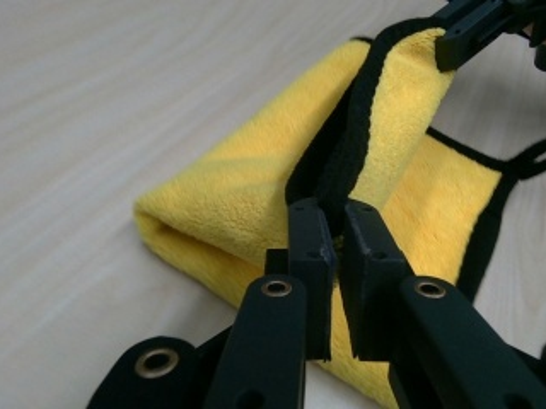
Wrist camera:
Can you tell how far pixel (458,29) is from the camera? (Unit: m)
Roughly 0.19 m.
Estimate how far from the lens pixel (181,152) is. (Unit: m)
Roughly 0.22 m.
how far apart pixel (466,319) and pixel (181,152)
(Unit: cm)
Roughly 19 cm.
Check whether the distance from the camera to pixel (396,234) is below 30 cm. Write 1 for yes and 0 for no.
1
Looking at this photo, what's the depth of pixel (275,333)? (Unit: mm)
Roughly 60 mm.
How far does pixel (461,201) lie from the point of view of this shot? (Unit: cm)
Roughly 23 cm.
